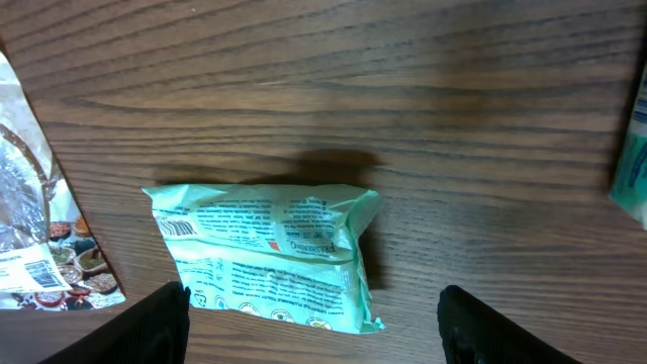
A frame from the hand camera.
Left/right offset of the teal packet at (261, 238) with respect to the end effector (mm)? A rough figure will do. left by 27 mm
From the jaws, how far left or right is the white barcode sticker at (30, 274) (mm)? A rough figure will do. left by 197 mm
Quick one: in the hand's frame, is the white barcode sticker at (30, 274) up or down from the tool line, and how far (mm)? down by 78 mm
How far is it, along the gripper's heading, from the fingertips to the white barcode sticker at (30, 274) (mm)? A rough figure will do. 100 mm
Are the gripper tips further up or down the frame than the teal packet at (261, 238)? down
